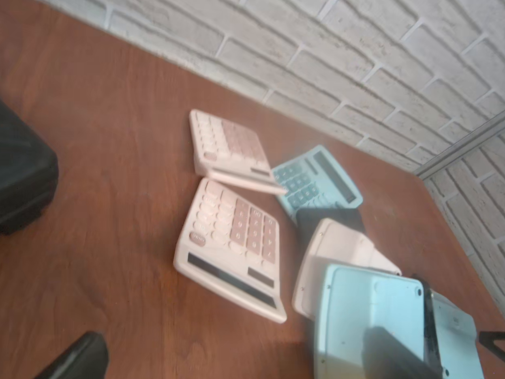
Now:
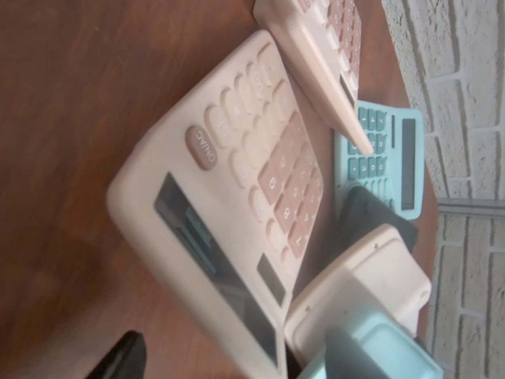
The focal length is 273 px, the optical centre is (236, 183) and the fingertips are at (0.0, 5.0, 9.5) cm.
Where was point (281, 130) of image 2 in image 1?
[233, 211]
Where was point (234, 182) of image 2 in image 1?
[218, 244]
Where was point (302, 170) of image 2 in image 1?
[255, 221]
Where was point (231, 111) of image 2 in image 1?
[202, 219]
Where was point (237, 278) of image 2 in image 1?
[240, 281]
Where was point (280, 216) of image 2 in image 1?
[251, 247]
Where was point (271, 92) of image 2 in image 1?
[219, 199]
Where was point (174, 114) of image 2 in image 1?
[183, 232]
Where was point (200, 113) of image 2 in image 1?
[191, 227]
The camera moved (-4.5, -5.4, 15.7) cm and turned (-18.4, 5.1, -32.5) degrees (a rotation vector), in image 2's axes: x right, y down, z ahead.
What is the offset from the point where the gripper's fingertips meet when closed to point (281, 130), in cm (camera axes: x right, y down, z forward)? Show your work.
In image 1: (233, 211)
Lens distortion: small
Without the rotation = (233, 211) rotated by (18.4, -5.1, 32.5) degrees = (219, 114)
Disparity in x = 219 - 281 = -62 px
Pixels from centre = 219 - 236 = -17 px
Depth = (focal length · move right - pixels from centre · move ahead) / disparity = (273 · (-4.5) - (-17) · 15.7) / (-62) = (-1228.5 - (-266.9)) / (-62) = -961.6 / (-62) = 15.5 cm
Right of the camera ≈ 2.6 cm
Down from the camera ≈ -2.8 cm
Offset = (right, down, depth) - fingertips = (2.6, -2.8, 15.5) - (0.0, 5.0, 9.5) = (2.6, -7.8, 6.0) cm
Between the fingers? no
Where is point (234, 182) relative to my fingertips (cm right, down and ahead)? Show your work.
In image 1: (218, 244)
Lens distortion: small, but non-square pixels can throw off triangulation
Depth ≈ 12.1 cm
Right of the camera = (x - centre x) · depth / focal length = (234 - 236) · 12.1 / 273 = -0.1 cm
Down from the camera = (y - centre y) · depth / focal length = (182 - 183) · 12.1 / 273 = 0.0 cm
Offset = (right, down, depth) - fingertips = (-0.1, 0.0, 12.1) - (0.0, 5.0, 9.5) = (-0.1, -5.0, 2.6) cm
Between the fingers? no
